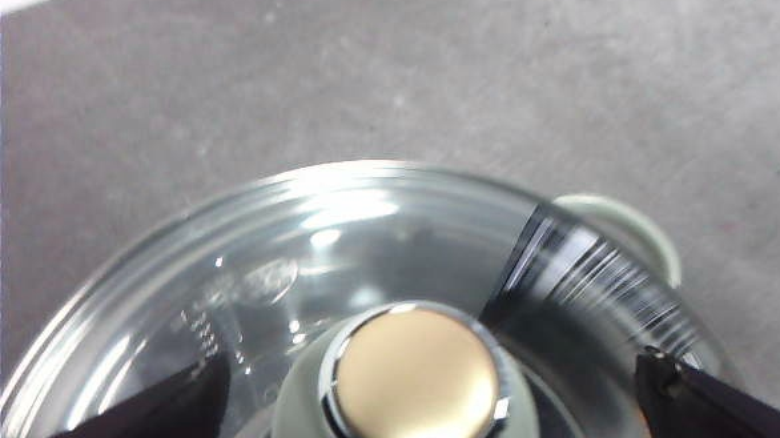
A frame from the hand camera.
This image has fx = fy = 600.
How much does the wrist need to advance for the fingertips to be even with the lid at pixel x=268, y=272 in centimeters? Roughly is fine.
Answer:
I'd say 11 centimetres.
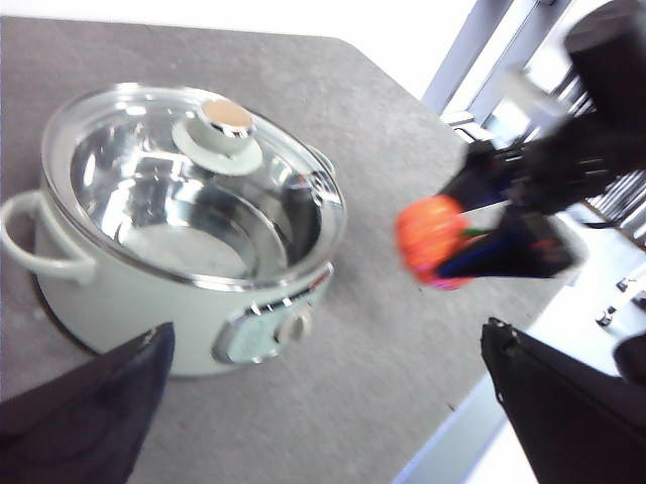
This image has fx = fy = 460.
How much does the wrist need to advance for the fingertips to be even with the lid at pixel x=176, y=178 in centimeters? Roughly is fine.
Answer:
I'd say 34 centimetres.
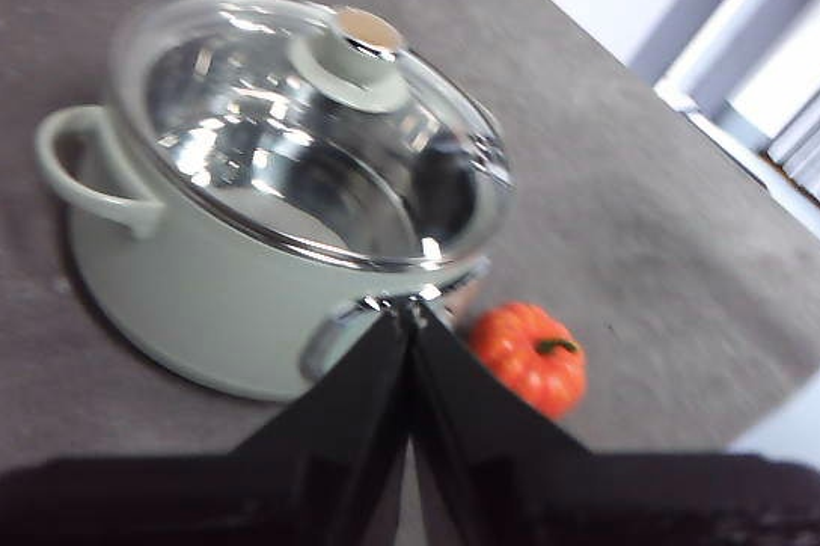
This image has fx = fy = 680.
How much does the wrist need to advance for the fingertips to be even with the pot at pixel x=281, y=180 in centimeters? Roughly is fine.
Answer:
I'd say 37 centimetres.
